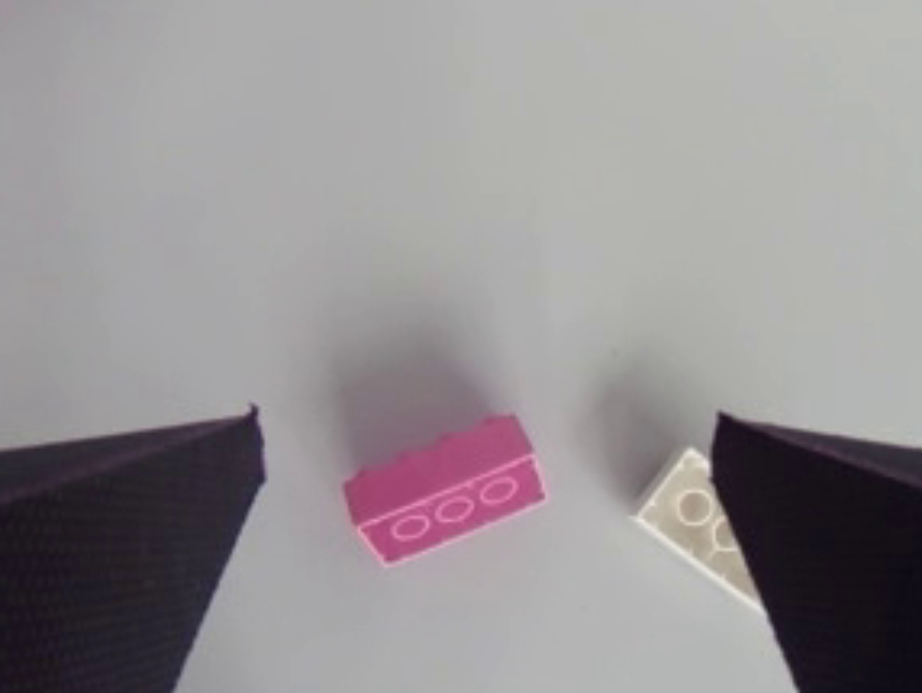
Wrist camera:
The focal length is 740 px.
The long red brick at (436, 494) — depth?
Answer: 22.3cm.
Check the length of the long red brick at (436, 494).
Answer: 6.1cm.
